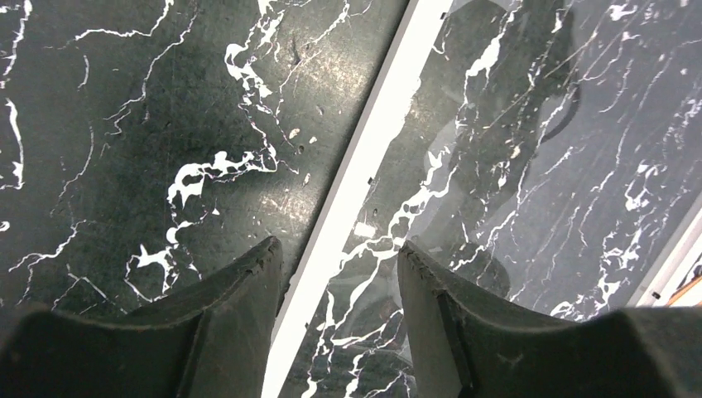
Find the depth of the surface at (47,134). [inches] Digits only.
6.9
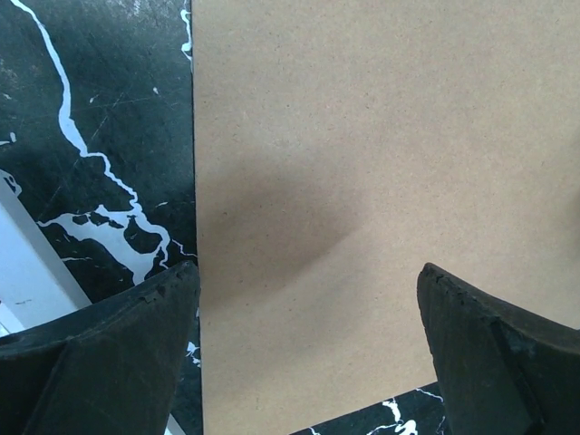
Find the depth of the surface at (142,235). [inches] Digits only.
5.5
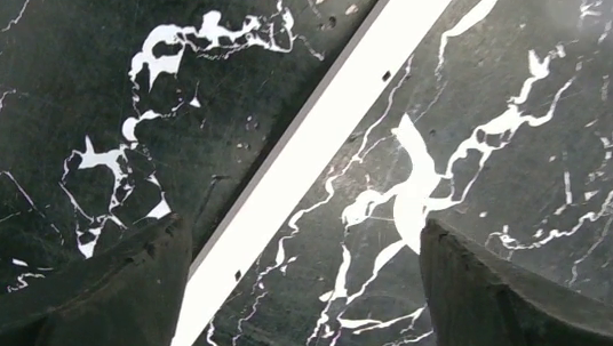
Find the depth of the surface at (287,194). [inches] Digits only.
8.5
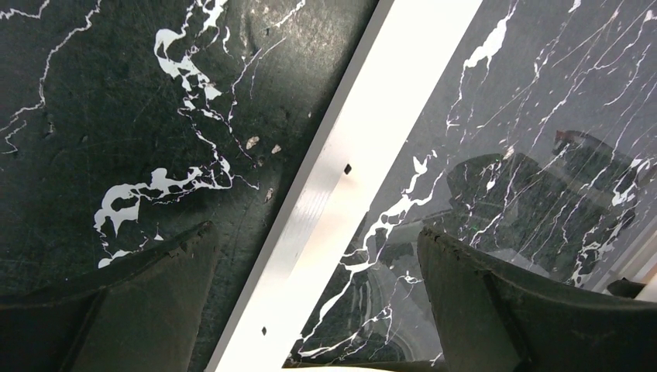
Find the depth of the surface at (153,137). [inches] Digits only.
5.5
